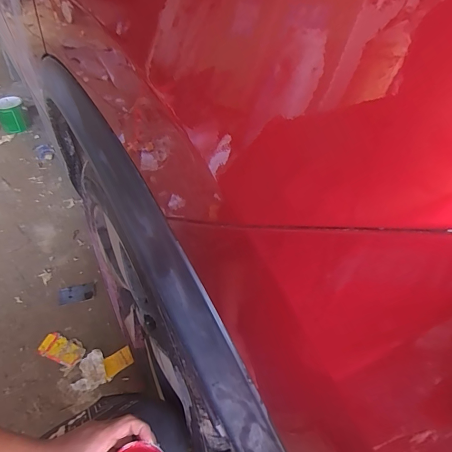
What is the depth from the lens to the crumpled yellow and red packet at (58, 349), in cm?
104.3
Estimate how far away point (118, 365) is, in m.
1.00
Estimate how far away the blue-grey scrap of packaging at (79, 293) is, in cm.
120.3
